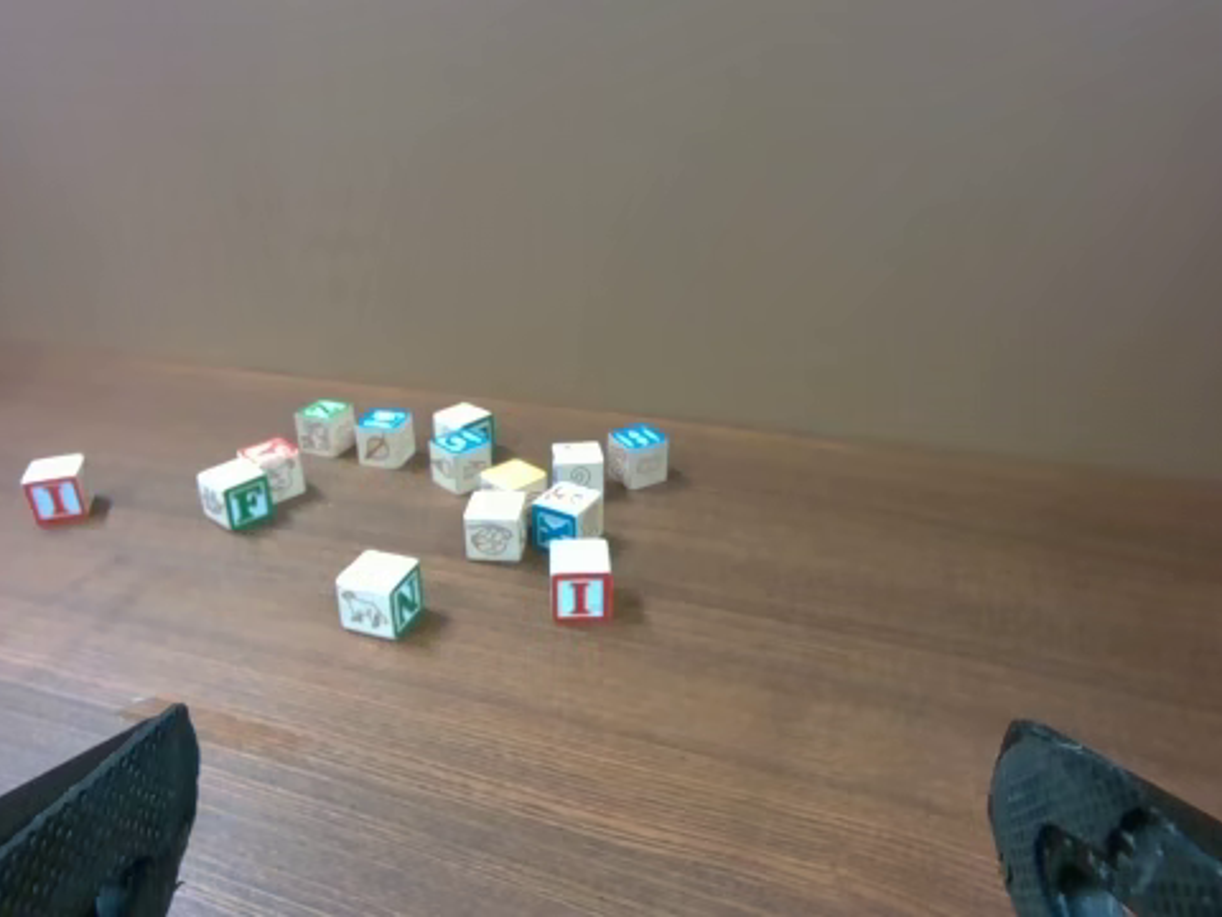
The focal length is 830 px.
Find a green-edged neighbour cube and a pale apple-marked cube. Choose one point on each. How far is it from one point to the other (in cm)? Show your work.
Green-edged neighbour cube: pixel (232, 485), depth ≈ 48.8 cm
Pale apple-marked cube: pixel (497, 508), depth ≈ 46.1 cm
Gap across the image ≈ 16.1 cm
Depth gap = 48.8 - 46.1 = 2.7 cm
Distance = √(gap across the image² + depth gap²) = √(16.1² + 2.7²) = 16.3 cm
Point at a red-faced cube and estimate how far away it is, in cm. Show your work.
Pixel: (52, 482)
Opposite edges: (50, 460), (61, 522)
Apparent size = √((61 - 50)² + (522 - 460)²) = 63 px
Actual size ≈ 3.9 cm
Distance = focal length · actual size / apparent size = 830 · 3.9 / 63 = 51.4 cm
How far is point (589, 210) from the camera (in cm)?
59.7
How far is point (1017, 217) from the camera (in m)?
0.519
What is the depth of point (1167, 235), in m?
0.499
